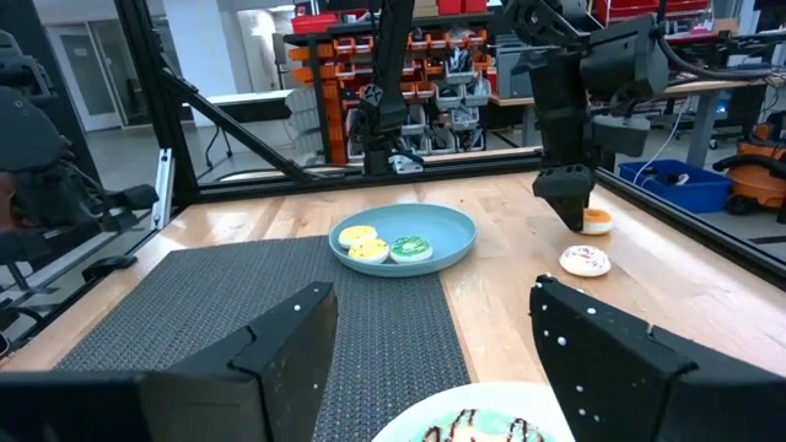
- lateral delta fingertips to the round white plate at column 522, row 399
Answer in m. Use signs: + is left.
= -0.068
- Does the hand have to go higher or lower in its camera image to point at the round white plate at column 522, row 399?
= down
- What is the remaining forward travel for the fingers to reach the round white plate at column 522, row 399 in m?
= 0.099
